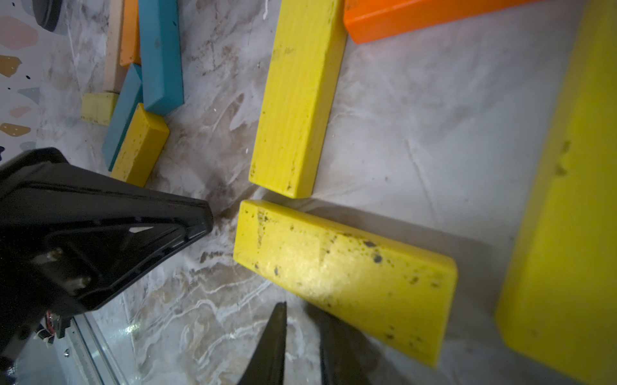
**Would you say the end effector should go up or down, in its camera view, to point directly at the orange plank at (x=376, y=19)?**
Up

**Given the gripper's current pointing direction, how far ahead of the fingertips is the orange plank at (x=376, y=19), in millimeters?**
29 millimeters

**Vertical misalignment, gripper frame, to the yellow block at (x=384, y=284): how much and which way, in millimeters?**
33 millimeters up

**How far should the hand move laterally to line up with the short yellow plank at (x=148, y=131), in millimeters?**
115 millimeters left

